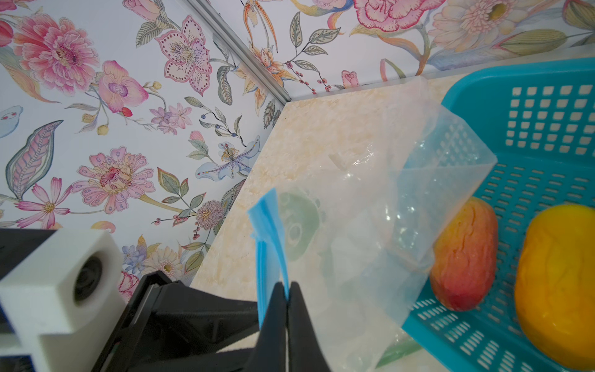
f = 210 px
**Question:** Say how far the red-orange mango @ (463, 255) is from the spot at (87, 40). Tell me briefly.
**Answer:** Around 0.728 m, point to point.

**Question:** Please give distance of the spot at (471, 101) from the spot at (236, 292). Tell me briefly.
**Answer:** 0.519 m

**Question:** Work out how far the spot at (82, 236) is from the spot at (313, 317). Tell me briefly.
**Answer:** 0.147 m

